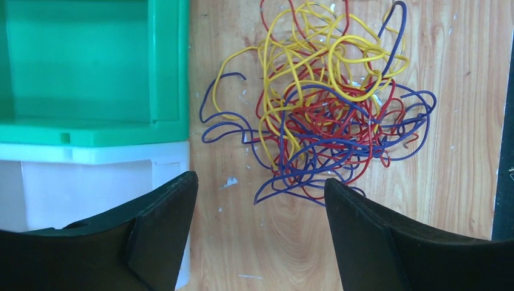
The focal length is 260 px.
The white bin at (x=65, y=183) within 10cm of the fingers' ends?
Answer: No.
